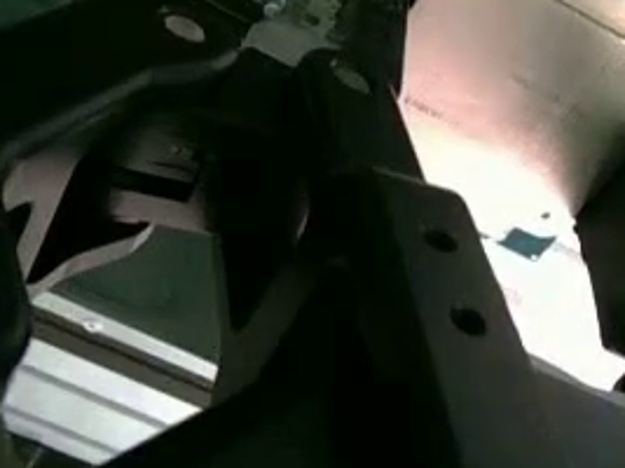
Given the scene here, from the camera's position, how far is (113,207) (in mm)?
105

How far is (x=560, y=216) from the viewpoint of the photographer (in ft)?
0.500

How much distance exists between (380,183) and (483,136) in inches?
2.36

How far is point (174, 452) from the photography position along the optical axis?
6.9 centimetres

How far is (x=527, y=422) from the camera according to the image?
71mm

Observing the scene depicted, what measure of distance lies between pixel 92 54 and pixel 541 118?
0.241 feet

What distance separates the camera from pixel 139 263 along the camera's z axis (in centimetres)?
31.1

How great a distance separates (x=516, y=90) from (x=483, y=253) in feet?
0.195

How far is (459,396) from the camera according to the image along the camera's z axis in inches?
2.76

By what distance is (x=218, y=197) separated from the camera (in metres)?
0.109

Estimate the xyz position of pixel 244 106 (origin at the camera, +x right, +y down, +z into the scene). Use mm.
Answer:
(-7, -15, 107)

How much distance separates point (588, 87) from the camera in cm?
13.7

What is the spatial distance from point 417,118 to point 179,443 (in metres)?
0.085

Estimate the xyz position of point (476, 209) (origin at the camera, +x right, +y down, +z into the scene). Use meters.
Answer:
(0.027, -0.004, 0.153)

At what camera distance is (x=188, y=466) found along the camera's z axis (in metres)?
0.068

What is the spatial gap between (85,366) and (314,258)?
217mm

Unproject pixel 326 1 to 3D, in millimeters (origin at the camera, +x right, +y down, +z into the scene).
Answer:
(6, -94, 371)
